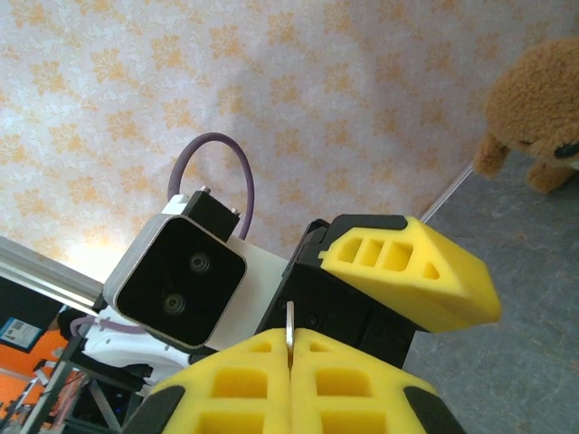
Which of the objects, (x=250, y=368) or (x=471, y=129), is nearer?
(x=250, y=368)

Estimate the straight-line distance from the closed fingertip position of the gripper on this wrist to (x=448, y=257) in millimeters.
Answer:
52

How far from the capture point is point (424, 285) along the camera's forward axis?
101mm

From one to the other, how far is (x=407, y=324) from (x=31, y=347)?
924 millimetres

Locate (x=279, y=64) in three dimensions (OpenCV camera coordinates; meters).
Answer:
(-0.024, -0.252, 0.595)

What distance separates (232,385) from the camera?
73 mm

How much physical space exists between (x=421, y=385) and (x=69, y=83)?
67.0 cm

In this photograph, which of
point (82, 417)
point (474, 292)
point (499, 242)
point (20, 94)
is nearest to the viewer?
point (474, 292)

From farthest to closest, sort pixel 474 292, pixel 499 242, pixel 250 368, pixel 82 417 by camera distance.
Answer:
pixel 82 417 → pixel 499 242 → pixel 474 292 → pixel 250 368

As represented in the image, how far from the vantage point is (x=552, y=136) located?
0.33 metres

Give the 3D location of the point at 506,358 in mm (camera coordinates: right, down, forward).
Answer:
(253, 172, 416)

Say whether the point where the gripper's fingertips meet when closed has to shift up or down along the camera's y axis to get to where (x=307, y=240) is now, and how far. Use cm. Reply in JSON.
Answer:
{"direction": "up", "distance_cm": 2.2}

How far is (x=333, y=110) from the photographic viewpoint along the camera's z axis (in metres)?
0.64

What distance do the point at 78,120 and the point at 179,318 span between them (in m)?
0.57

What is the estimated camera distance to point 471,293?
0.09 meters

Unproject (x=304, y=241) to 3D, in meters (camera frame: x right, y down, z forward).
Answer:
(0.006, 0.014, 0.177)

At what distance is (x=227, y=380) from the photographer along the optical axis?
0.236ft

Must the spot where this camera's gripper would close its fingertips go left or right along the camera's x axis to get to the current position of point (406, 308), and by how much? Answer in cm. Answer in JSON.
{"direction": "right", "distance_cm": 4.3}

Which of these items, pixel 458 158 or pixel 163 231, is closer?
pixel 163 231

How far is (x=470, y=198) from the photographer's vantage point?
59.9 centimetres

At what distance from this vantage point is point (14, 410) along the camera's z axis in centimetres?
305.7

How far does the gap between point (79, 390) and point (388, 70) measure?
148.10 inches

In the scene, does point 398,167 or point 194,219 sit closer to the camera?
point 194,219

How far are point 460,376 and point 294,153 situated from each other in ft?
1.44

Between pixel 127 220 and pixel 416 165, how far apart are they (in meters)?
0.57

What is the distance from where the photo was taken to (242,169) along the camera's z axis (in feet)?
2.15

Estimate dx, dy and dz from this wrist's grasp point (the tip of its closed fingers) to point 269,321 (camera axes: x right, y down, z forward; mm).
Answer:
(-10, 10, 55)
